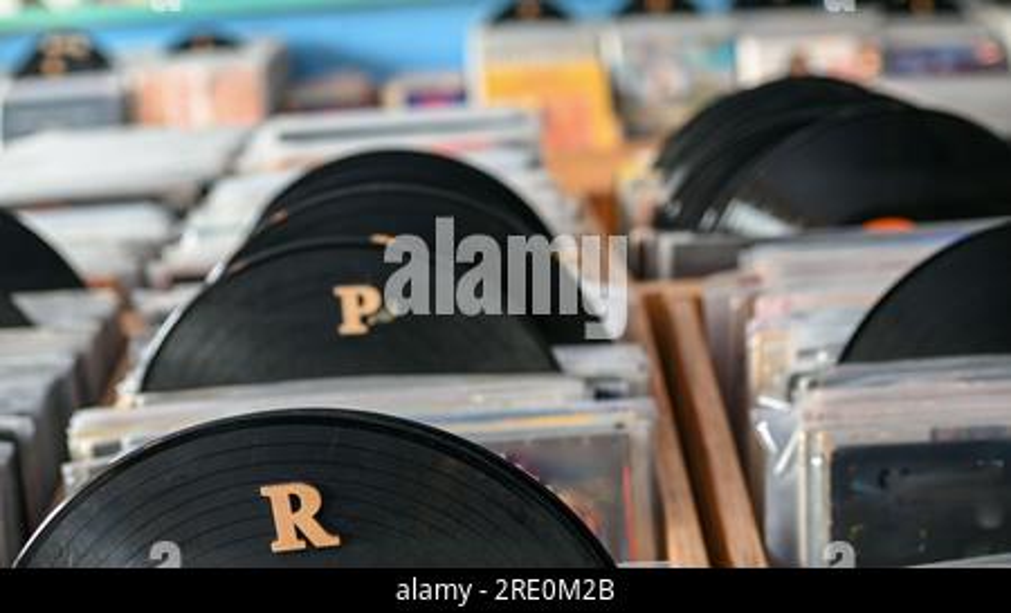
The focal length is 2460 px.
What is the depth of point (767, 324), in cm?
128.2
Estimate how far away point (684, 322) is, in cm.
142.9
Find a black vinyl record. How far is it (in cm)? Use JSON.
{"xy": [315, 504], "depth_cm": 99.5}
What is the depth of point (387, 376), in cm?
122.2
